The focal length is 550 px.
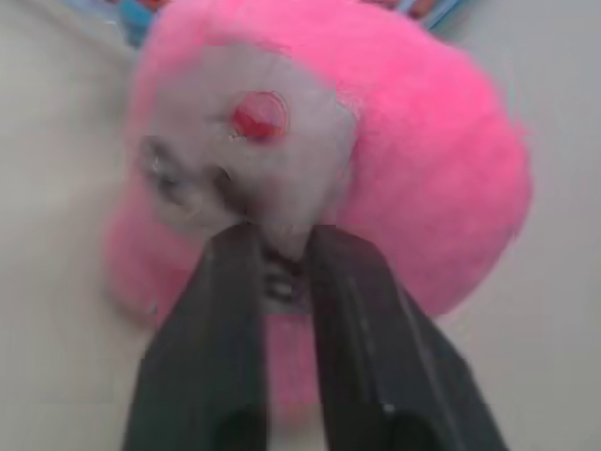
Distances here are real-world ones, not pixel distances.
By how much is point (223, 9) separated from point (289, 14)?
0.012 m

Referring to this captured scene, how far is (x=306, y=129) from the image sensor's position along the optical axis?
8.9cm

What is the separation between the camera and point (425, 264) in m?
0.102

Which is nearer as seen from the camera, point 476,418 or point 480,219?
point 476,418

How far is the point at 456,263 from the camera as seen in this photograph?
0.104 metres

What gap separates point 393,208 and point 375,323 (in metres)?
0.033

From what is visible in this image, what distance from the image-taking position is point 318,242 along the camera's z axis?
0.080m

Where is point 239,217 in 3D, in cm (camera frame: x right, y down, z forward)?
(-1.0, -0.1, 9.2)

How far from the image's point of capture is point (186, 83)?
0.092 metres

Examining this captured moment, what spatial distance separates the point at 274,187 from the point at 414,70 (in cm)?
3.3

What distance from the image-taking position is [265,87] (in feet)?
0.291

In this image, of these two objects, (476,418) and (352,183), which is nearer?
(476,418)

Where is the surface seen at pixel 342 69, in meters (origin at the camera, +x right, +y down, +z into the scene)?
(0.007, -0.026, 0.092)

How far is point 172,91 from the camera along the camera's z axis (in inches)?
3.64

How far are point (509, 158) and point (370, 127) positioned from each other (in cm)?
2.9

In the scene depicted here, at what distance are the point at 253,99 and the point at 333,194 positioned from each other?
0.021 meters

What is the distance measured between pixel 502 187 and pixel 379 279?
0.127 ft

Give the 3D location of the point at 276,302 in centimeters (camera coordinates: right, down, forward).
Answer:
(-0.4, 1.3, 9.5)

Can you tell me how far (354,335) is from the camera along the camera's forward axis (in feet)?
0.222

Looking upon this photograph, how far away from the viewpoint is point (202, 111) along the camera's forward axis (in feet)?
0.299
